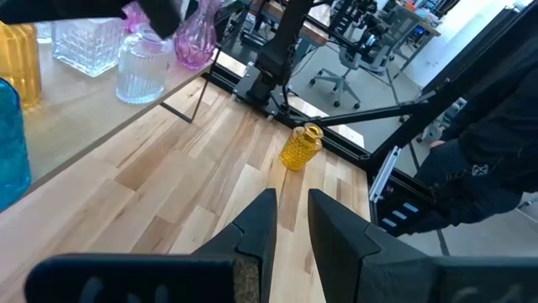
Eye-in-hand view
Operator: Move the end effector until it points at the ribbed pink vase located at <195, 41> — how far in each direction, sideways and vertical?
a) right 12.1 centimeters, up 7.4 centimeters
b) left 12.1 centimeters, down 7.4 centimeters
c) left 12.1 centimeters, up 7.4 centimeters
d) right 12.1 centimeters, down 7.4 centimeters
Robot: c
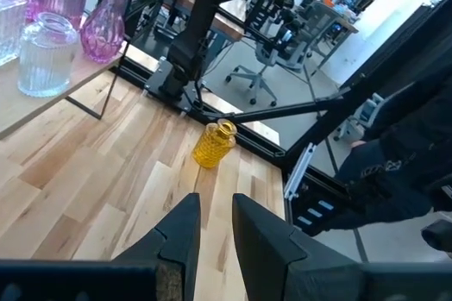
Operator: Move the end effector until it points at the ribbed pink vase located at <103, 30> — how far in each direction, sideways and vertical?
a) left 13.8 centimeters, up 9.0 centimeters
b) left 13.8 centimeters, down 9.0 centimeters
c) right 13.8 centimeters, down 9.0 centimeters
d) right 13.8 centimeters, up 9.0 centimeters
Robot: a
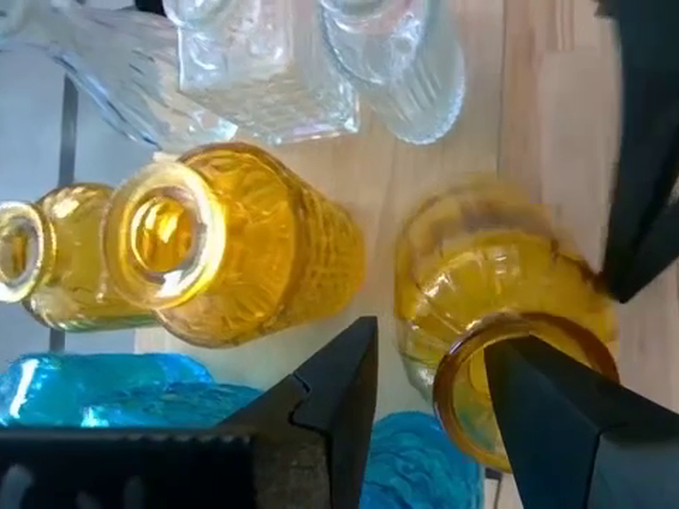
Operator: Move the end effector until it points at the yellow vase located at <234, 252> — how far in each direction, sideways and vertical?
a) left 5.8 centimeters, up 1.1 centimeters
b) right 5.8 centimeters, up 1.1 centimeters
Robot: a
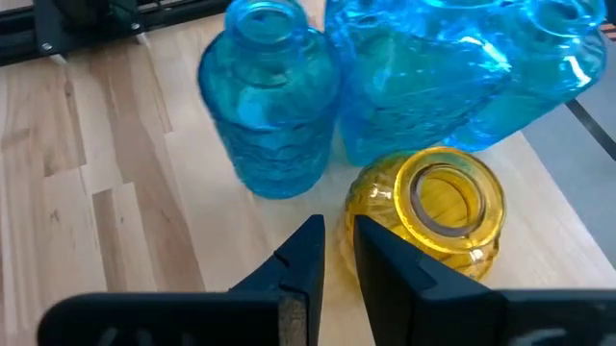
Operator: Move the end effector until it points at the yellow vase — how far in each direction, sideways and vertical?
a) right 3.9 centimeters, up 0.1 centimeters
b) left 3.9 centimeters, up 0.1 centimeters
Robot: a
